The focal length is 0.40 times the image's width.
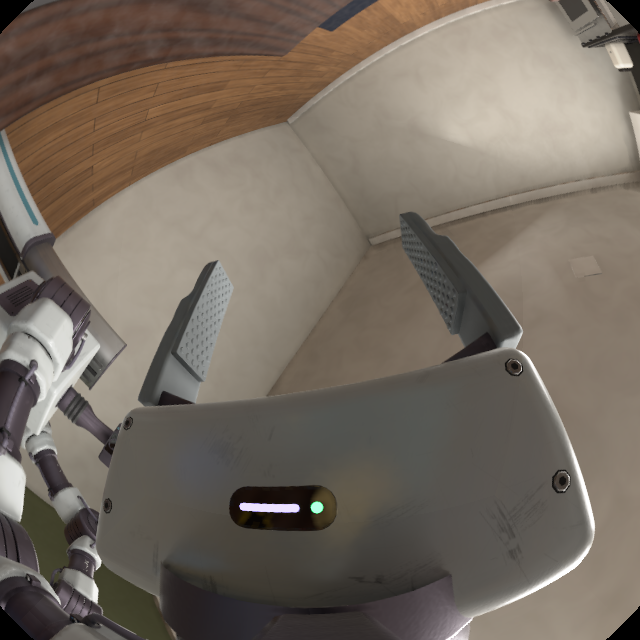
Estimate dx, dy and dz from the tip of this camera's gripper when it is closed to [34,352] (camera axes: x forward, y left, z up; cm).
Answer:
(2.7, 33.1, -7.7)

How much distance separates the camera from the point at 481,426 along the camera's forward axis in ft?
0.116

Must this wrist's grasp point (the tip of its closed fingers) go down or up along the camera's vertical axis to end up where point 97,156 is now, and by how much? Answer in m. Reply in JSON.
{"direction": "up", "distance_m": 1.149}

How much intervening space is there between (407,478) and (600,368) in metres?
1.882

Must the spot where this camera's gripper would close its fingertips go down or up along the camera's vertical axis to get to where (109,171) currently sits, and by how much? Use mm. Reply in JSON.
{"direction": "up", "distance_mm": 1208}

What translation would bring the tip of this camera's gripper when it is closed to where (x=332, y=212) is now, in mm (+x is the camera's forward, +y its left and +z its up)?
(3881, -212, 1737)

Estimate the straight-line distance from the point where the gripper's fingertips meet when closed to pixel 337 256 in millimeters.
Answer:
3968

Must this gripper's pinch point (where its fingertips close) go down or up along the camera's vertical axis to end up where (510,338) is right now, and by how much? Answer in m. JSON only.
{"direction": "down", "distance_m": 0.044}

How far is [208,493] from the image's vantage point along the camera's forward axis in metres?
0.038

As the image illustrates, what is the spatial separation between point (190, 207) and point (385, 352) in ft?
8.304

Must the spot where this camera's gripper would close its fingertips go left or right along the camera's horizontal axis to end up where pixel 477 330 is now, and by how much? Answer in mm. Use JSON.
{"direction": "right", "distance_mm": 57}

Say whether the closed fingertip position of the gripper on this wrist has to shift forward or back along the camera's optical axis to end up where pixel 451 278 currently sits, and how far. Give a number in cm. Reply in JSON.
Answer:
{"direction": "back", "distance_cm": 6.0}

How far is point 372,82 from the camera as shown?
2.472 m

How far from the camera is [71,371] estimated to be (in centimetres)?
30.1

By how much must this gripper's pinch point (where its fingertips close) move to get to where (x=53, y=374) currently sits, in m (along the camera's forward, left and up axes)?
(0.063, 0.344, -0.110)

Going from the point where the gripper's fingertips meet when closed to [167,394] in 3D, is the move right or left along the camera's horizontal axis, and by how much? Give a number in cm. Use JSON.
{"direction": "left", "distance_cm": 4.9}

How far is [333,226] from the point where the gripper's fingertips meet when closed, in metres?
4.134

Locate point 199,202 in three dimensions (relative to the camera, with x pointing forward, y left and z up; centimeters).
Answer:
(248.5, 135.4, 132.0)

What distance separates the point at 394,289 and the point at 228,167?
8.530 ft

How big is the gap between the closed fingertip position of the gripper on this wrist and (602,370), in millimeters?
1861
